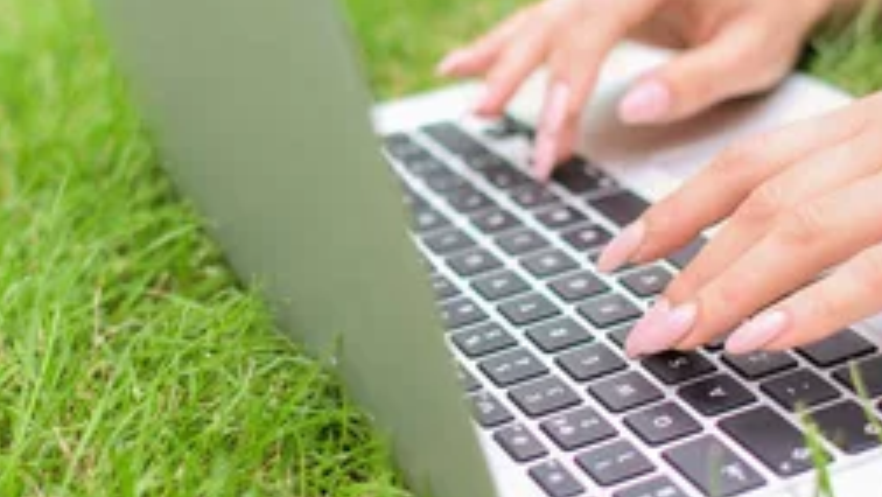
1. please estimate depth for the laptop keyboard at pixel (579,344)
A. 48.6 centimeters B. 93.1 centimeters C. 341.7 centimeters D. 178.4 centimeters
A
